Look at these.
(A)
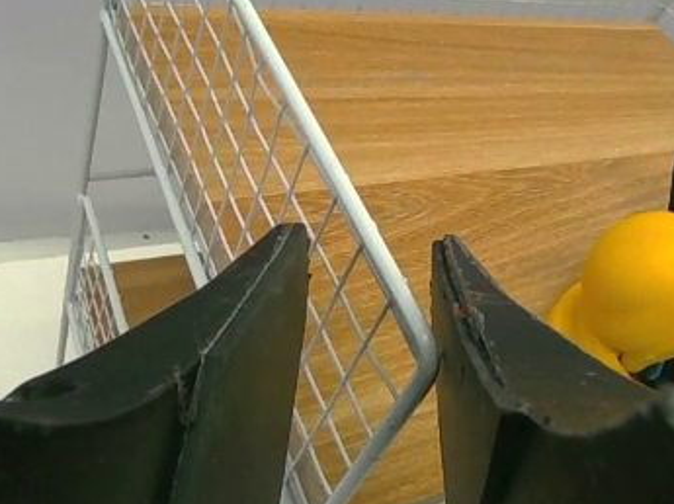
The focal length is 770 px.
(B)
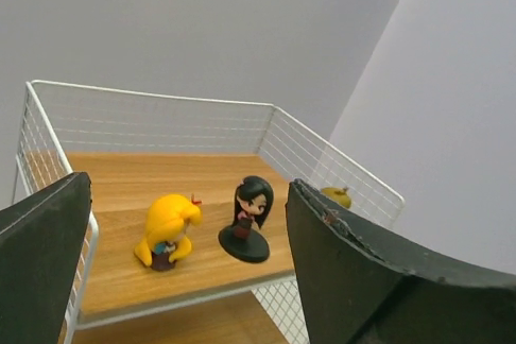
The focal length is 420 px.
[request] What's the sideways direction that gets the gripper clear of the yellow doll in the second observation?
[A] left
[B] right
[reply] B
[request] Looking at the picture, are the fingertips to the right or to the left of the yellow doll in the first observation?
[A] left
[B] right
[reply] A
